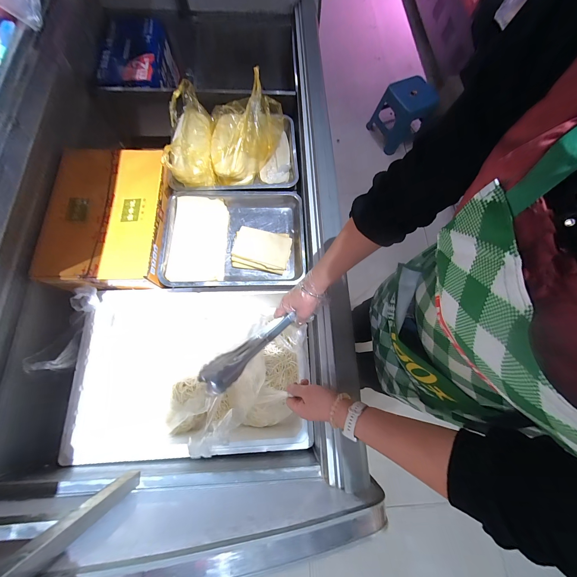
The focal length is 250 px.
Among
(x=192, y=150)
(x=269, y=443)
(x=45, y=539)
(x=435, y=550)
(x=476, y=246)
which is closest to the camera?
(x=476, y=246)

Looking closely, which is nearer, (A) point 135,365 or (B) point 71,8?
(A) point 135,365

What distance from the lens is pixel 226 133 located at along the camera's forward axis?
749mm

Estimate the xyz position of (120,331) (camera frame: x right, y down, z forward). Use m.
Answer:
(-0.451, 0.116, 0.661)

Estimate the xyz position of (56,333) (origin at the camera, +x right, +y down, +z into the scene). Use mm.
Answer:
(-613, 118, 649)

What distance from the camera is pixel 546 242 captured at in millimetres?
152

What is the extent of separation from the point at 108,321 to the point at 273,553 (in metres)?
0.622

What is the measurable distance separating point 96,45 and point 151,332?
122.2 cm

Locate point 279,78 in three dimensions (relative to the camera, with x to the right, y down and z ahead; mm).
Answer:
(-44, -1040, 1217)

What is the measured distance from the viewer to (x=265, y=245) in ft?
2.285

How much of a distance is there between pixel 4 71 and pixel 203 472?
0.674 meters

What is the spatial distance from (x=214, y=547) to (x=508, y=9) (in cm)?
198.3

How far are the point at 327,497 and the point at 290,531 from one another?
105 mm

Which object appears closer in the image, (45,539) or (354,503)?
(45,539)

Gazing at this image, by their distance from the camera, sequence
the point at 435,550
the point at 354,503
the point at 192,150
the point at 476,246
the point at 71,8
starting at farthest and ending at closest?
the point at 435,550 > the point at 71,8 > the point at 192,150 > the point at 354,503 > the point at 476,246

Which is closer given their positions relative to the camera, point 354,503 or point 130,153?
point 354,503

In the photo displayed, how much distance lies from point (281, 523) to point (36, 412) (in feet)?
2.106

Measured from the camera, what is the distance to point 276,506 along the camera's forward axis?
1.370ft

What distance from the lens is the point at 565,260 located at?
14.5 cm

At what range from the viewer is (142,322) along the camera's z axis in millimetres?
686

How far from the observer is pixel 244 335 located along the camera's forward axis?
80.9cm

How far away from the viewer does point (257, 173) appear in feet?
2.574

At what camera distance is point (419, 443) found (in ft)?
1.131
